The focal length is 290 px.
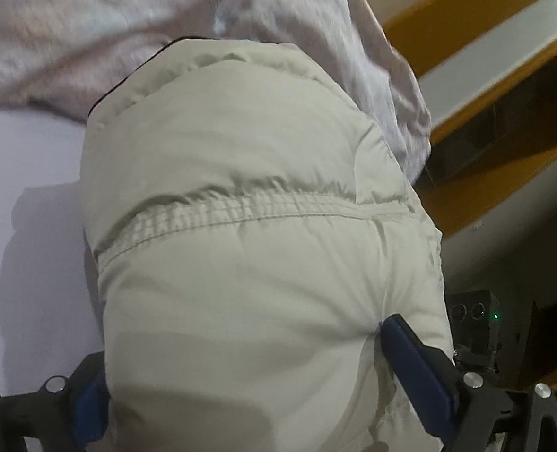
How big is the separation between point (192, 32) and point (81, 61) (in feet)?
0.421

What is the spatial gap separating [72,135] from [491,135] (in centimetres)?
188.5

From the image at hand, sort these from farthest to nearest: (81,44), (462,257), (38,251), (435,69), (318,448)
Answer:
(462,257) > (435,69) > (81,44) > (38,251) > (318,448)

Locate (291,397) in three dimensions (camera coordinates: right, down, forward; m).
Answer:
(0.005, 0.056, 0.083)

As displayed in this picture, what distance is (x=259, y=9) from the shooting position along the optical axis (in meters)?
0.273

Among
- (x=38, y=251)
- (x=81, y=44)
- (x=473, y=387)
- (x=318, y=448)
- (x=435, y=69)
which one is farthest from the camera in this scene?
(x=435, y=69)

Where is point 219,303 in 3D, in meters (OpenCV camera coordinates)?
(-0.017, 0.023, 0.083)

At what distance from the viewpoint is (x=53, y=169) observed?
169 millimetres

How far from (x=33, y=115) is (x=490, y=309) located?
482 mm

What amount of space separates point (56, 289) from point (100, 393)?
101 millimetres

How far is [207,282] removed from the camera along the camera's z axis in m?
0.083

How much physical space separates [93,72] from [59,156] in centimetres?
8.9

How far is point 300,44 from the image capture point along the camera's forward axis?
31.7 centimetres

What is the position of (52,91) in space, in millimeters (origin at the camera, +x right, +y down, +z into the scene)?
(-210, -132, 191)

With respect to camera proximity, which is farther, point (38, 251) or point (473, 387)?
point (38, 251)

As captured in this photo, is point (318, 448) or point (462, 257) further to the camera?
point (462, 257)

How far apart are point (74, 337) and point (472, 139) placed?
1789mm

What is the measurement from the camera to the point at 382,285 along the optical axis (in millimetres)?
110

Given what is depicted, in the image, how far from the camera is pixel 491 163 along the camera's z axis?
137.9cm

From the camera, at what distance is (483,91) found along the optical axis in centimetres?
59.7

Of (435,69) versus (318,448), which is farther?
(435,69)

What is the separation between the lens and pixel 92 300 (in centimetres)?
14.8

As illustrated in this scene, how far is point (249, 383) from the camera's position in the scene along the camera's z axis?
0.080 meters
